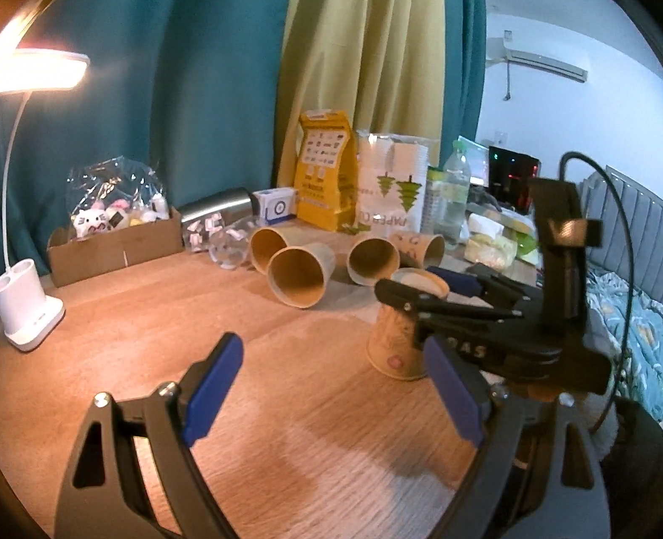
Give the depth of the spot at pixel [129, 314] relative to the camera. Use m. Round it. Format: JSON
=> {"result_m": 0.24}
Give the depth of the spot at pixel [498, 418] relative to the camera. Use m. Round it. Format: JSON
=> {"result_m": 0.06}
Give the depth of the spot at pixel [242, 431] relative to the camera. Use m. Round it. Format: JSON
=> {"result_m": 0.15}
Give the depth of the spot at pixel [480, 183] relative to the camera. Use m. Round it. Format: JSON
=> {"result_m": 1.59}
Give the depth of the spot at pixel [523, 172] relative to the camera. Use m. Round it. Format: JSON
=> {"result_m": 1.52}
Give the depth of the spot at pixel [220, 186] relative to the camera. Use m. Round it. Format: JSON
=> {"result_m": 0.49}
